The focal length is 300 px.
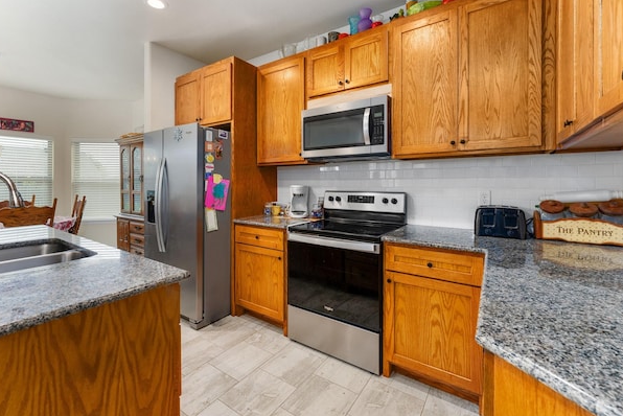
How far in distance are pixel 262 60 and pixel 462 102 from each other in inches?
89.3

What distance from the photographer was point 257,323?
2.58m

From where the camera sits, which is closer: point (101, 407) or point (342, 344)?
point (101, 407)

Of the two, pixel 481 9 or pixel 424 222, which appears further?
pixel 424 222

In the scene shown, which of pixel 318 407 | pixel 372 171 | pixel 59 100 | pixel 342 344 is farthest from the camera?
pixel 59 100

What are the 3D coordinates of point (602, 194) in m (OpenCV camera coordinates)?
(1.58, -0.07, 1.65)

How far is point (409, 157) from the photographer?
2.06 m

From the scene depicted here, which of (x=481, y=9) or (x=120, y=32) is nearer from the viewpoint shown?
(x=481, y=9)

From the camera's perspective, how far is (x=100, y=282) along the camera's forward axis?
91 centimetres

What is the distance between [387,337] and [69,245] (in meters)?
1.86

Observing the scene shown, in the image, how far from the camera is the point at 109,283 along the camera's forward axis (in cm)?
91

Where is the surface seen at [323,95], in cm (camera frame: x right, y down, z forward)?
(9, -92, 240)

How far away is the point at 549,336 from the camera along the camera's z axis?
64cm

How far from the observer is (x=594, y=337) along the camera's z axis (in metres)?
0.63

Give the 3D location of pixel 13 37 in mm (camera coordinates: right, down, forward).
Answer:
(-2900, -1660, 2771)

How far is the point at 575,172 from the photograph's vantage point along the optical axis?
1816mm

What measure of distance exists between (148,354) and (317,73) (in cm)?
223

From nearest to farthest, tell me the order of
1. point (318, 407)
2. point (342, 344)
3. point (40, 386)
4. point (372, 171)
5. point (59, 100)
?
point (40, 386) < point (318, 407) < point (342, 344) < point (372, 171) < point (59, 100)

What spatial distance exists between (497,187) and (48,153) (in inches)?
234

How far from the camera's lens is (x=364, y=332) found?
6.31ft

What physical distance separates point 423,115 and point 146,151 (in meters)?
2.42

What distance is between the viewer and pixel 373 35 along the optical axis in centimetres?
215

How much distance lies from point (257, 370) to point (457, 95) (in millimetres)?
2165
